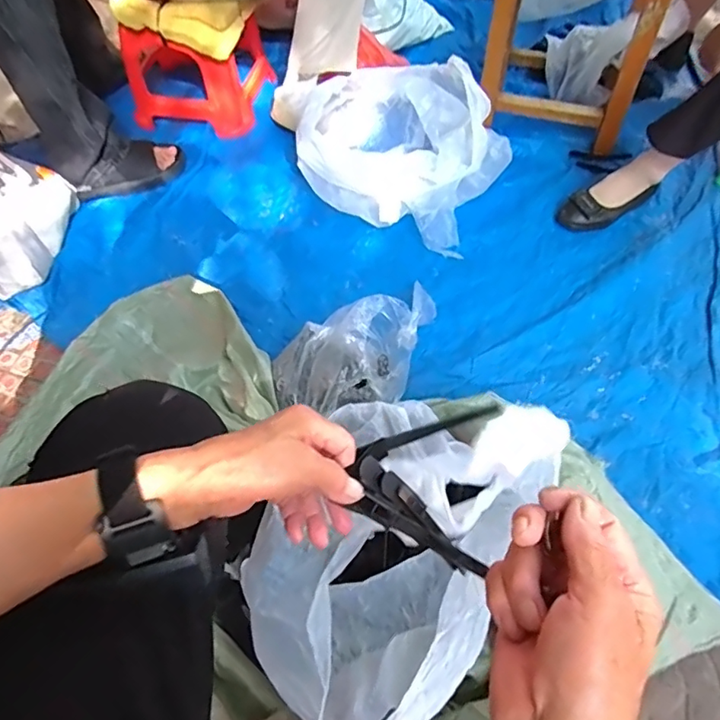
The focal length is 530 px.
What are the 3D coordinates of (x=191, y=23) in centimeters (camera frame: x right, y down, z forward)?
(-34.6, -69.1, 108.4)

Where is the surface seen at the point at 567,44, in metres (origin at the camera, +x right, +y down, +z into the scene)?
(0.449, -0.684, 1.146)

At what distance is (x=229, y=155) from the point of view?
1239 millimetres

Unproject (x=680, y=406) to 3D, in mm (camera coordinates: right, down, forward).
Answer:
(515, 75, 850)

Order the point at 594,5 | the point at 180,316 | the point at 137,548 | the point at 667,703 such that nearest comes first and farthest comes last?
1. the point at 137,548
2. the point at 667,703
3. the point at 180,316
4. the point at 594,5

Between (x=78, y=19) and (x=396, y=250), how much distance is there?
906mm

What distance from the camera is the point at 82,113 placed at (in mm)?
1049

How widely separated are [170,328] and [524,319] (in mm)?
641

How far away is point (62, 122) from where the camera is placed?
101.7 cm

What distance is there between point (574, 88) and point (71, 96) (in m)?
1.051

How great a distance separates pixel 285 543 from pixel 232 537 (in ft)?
0.586

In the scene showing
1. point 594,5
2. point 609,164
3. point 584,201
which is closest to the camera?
point 584,201

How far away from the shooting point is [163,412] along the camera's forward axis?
403 millimetres

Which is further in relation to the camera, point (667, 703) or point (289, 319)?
point (289, 319)

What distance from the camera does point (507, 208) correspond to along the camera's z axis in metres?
1.129

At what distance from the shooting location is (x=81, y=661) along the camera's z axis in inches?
13.49

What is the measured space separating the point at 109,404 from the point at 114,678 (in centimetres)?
18.7

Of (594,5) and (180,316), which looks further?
(594,5)

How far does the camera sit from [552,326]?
3.113 ft

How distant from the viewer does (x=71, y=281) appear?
1041mm

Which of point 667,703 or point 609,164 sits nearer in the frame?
point 667,703

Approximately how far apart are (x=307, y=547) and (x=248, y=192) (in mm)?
849

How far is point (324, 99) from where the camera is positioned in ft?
3.507
